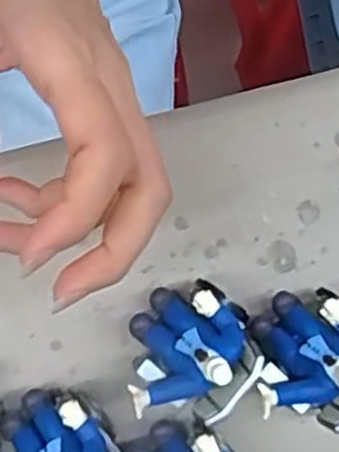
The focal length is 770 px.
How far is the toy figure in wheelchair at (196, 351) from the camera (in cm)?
30.9
